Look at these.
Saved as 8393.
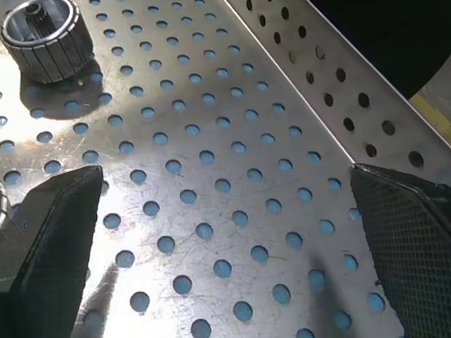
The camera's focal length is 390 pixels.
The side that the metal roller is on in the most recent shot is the left.
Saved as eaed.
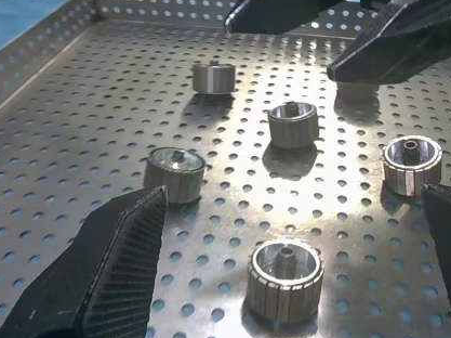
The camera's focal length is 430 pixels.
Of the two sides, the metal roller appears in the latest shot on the right.
